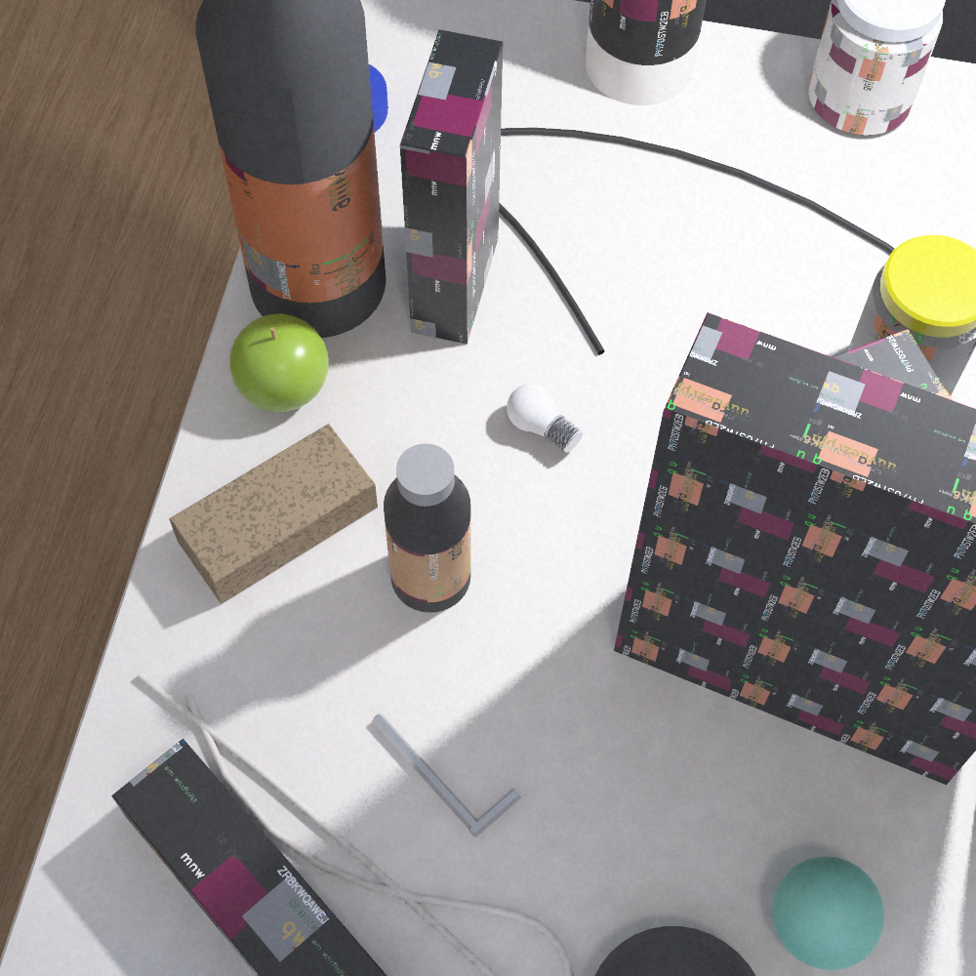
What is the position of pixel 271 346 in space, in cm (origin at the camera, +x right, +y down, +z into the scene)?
(-12.8, -8.3, 96.4)

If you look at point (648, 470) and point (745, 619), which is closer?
point (745, 619)

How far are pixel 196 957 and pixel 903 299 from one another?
0.53 m

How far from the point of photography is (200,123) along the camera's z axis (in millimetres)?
2061

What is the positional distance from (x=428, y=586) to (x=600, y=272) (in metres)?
0.27

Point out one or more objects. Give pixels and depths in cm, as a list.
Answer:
- bulb (542, 416): 97.9 cm
- box (452, 183): 89.0 cm

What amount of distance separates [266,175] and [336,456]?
16.9 cm

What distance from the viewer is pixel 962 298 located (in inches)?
36.23

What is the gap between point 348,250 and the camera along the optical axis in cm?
96.4

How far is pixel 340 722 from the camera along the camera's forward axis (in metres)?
0.91

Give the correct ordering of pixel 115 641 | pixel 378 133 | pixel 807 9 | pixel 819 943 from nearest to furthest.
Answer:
pixel 819 943 → pixel 115 641 → pixel 378 133 → pixel 807 9

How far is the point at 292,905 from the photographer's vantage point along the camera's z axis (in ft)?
2.72

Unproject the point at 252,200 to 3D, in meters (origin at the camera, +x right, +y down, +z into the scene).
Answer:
(-0.133, -0.162, 0.919)

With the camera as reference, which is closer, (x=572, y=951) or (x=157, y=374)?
(x=572, y=951)

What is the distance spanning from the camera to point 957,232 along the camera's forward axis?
1075mm

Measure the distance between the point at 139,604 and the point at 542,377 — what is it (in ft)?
0.93

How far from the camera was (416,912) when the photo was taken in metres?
0.86

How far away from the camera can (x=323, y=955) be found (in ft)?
2.68
